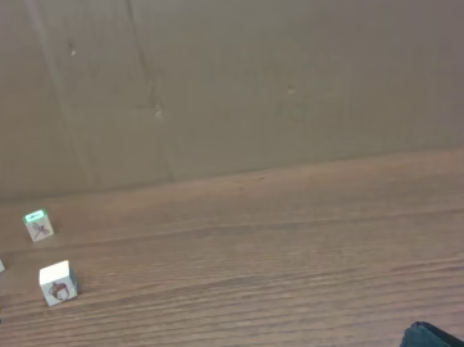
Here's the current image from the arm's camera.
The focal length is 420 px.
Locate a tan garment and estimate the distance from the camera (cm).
No tan garment in view.
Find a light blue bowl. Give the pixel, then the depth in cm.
Not in frame.
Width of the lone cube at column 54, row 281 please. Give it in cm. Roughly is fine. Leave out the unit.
4
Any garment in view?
No.
